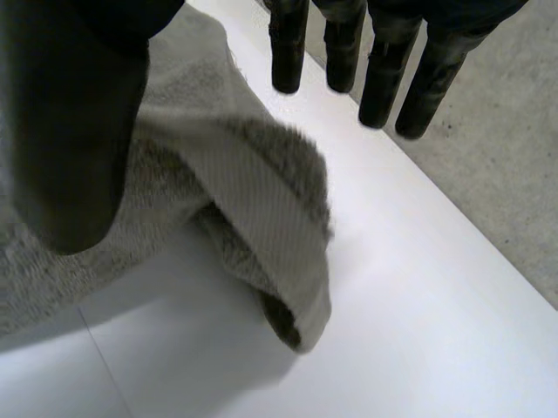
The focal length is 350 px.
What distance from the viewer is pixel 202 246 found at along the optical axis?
22.5 cm

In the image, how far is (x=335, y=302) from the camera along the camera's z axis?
0.259 metres

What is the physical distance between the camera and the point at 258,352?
7.77 inches

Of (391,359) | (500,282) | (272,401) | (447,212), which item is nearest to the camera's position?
(272,401)

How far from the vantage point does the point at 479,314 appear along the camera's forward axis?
361mm

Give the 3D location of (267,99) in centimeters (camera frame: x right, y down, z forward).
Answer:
(-1.1, -13.6, 43.9)

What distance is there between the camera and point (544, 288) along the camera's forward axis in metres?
0.495

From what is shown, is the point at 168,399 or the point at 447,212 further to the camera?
the point at 447,212

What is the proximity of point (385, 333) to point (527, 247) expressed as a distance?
36.9 cm

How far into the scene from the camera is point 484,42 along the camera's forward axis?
48.3 centimetres

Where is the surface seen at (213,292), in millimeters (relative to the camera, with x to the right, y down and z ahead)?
(-38, 52, 207)

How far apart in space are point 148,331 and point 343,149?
0.354m

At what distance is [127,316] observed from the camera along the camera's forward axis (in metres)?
0.171

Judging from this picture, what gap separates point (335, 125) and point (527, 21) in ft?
0.923

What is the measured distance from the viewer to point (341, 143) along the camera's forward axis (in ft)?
1.543

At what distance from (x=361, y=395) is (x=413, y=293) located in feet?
0.450

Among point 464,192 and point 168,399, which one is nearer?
point 168,399

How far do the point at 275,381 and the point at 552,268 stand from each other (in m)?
0.492

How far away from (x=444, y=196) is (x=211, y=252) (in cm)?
45.1

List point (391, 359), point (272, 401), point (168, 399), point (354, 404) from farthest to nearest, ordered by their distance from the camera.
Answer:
1. point (391, 359)
2. point (354, 404)
3. point (272, 401)
4. point (168, 399)

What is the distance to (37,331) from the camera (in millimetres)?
147

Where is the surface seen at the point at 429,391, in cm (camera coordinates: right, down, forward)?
(11.2, 13.6, 24.9)

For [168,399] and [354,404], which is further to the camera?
[354,404]
